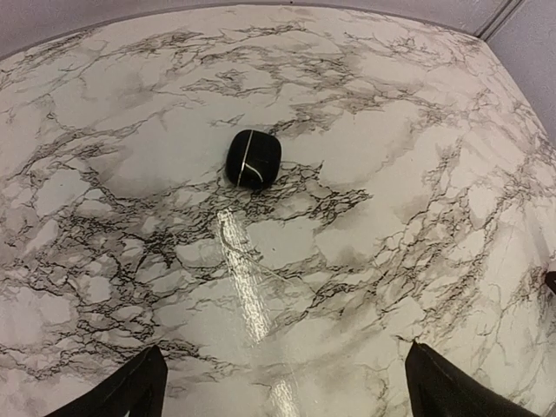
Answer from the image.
Checking the spot at (x=49, y=144) against the spot at (x=409, y=134), the one with less depth is the spot at (x=49, y=144).
The spot at (x=458, y=263) appears at a camera distance of twenty-seven centimetres.
Comparing how far the spot at (x=216, y=259) and the spot at (x=180, y=89) are from the camera, the nearer is the spot at (x=216, y=259).
Between the spot at (x=368, y=165) and the spot at (x=306, y=315), the more distant from the lens is the spot at (x=368, y=165).
A straight line from the spot at (x=49, y=144) to the spot at (x=180, y=89) would be fifteen centimetres long.
